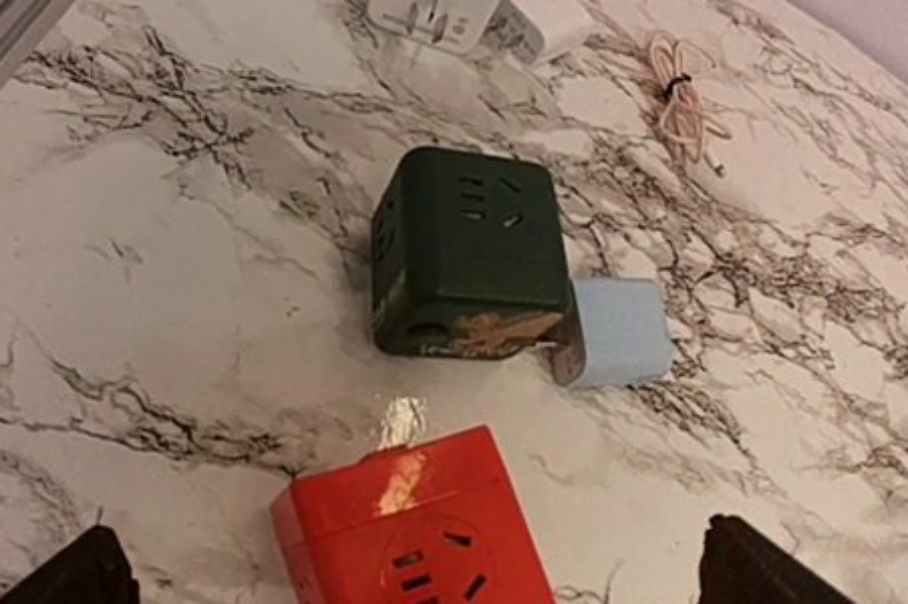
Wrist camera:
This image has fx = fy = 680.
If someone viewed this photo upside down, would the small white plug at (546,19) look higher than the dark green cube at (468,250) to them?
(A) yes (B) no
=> B
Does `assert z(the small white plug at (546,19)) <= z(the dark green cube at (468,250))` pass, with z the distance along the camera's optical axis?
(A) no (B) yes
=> A
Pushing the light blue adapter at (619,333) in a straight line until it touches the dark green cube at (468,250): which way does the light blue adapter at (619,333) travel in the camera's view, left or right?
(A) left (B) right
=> A
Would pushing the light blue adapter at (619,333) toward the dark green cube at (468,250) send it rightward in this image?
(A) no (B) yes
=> A
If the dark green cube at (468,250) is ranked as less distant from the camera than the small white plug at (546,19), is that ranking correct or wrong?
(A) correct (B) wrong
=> A
